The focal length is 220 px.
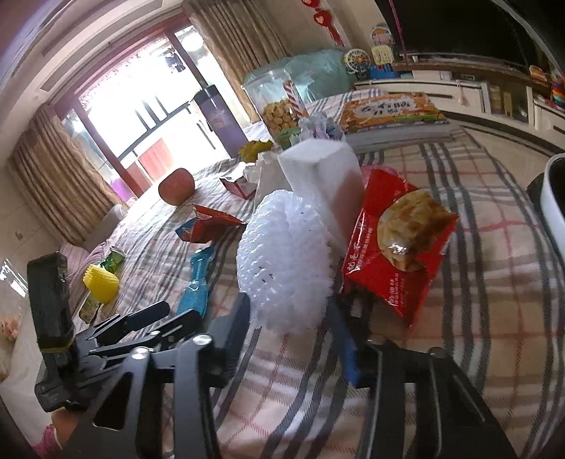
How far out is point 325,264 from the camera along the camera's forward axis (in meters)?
0.117

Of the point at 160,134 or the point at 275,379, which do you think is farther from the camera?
the point at 160,134

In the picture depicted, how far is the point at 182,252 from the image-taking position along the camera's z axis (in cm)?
28.8

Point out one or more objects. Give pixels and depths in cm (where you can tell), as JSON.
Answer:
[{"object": "red snack bag", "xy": [399, 244], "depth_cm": 10.3}, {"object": "white foam fruit net", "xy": [286, 261]}]

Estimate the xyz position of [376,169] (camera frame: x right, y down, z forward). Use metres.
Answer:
(0.047, -0.038, 0.103)

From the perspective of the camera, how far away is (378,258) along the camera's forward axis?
10.7cm

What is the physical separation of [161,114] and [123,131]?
695 millimetres

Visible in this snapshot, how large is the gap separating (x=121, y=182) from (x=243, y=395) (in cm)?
267.4

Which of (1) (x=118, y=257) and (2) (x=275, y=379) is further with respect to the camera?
(1) (x=118, y=257)

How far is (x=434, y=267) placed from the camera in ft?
0.321

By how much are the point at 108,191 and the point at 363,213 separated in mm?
2442

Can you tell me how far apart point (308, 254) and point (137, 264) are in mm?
396

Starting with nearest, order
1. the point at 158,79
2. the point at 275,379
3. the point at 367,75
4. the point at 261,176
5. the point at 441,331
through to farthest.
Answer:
the point at 441,331
the point at 275,379
the point at 261,176
the point at 367,75
the point at 158,79

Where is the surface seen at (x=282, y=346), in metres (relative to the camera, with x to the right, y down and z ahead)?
(-0.003, 0.069, 0.134)

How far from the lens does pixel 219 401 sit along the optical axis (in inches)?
4.76

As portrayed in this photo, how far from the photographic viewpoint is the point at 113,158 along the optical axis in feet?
5.465

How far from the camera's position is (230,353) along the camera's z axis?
0.076m

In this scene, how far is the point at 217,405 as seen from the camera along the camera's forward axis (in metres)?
0.120
